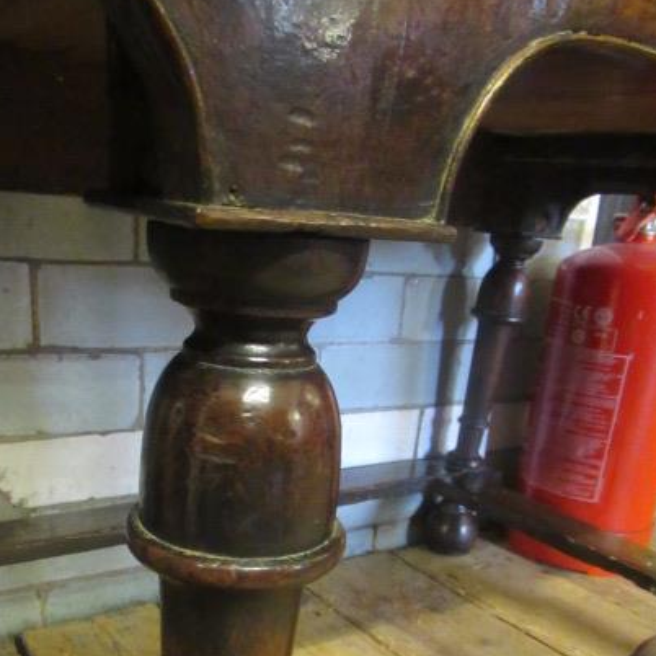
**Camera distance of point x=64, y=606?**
Around 123.3 cm.

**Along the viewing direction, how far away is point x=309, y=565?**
I'd estimate 64.0 cm.

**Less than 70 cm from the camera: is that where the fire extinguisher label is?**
No.

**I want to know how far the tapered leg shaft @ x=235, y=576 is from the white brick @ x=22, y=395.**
56.3 cm or so.

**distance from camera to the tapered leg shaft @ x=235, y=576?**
Roughly 63.0 cm.

